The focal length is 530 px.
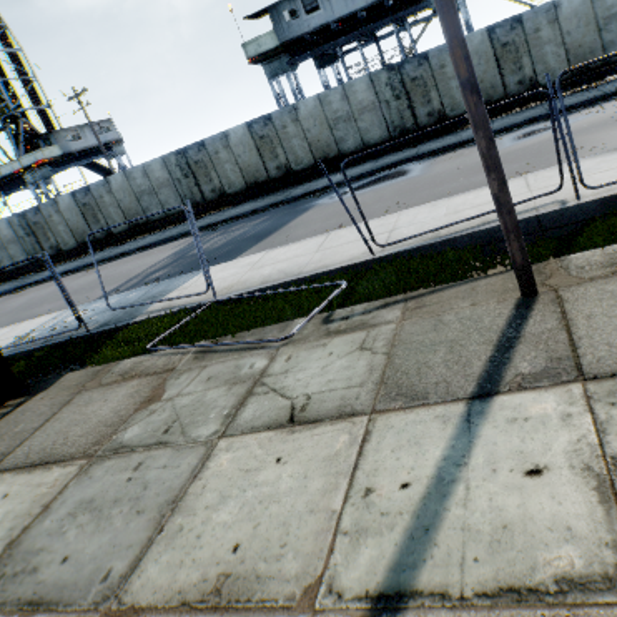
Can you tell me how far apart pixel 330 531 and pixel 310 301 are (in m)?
5.39

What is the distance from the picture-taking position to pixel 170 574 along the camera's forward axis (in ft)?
15.6

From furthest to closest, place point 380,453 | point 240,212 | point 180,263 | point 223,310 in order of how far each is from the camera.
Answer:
1. point 240,212
2. point 180,263
3. point 223,310
4. point 380,453

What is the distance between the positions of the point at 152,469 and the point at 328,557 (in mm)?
2907

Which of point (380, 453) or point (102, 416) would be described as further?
point (102, 416)

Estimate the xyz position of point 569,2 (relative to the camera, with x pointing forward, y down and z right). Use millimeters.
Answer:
(17861, -11233, 9579)

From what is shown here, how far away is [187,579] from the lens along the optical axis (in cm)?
463

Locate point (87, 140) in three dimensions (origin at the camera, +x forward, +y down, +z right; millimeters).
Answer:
(42243, -13589, -17578)

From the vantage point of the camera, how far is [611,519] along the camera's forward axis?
3.51 meters

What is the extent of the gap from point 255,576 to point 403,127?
20.4m

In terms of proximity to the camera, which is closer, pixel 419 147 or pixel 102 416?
pixel 102 416

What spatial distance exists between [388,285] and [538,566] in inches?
227

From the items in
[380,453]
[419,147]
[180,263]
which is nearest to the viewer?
[380,453]

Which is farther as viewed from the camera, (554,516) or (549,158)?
(549,158)

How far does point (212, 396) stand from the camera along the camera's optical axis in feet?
24.6

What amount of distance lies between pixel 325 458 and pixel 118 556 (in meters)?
2.06

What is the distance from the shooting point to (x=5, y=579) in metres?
5.65

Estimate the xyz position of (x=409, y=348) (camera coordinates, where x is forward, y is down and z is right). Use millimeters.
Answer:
(6524, 454, 1250)

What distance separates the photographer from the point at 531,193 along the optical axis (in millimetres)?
10034

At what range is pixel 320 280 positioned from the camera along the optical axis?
10276 mm

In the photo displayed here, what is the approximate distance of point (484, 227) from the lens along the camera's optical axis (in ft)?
30.7

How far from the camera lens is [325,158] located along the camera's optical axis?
23.4m

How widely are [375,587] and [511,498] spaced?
1.16 m
